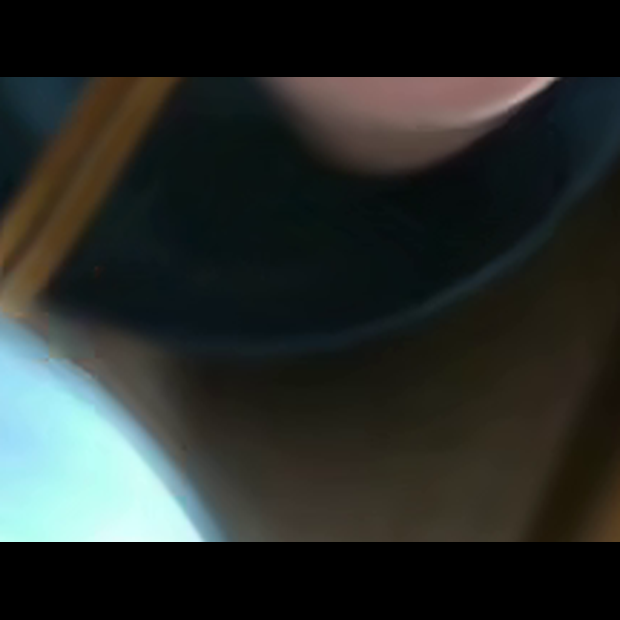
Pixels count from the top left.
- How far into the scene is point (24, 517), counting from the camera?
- About 12.6 cm from the camera.
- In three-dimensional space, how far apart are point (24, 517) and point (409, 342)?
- That's roughly 14.9 cm.
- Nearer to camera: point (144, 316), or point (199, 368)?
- Point (144, 316) sits closer.
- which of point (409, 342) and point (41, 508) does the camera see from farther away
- My answer is point (409, 342).
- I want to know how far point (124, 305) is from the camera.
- Roughly 22.1 cm from the viewpoint.
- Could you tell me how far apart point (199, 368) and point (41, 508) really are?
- I get 13.5 cm.
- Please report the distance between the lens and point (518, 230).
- That's 21.4 cm.
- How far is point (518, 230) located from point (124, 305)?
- Close to 9.2 cm.
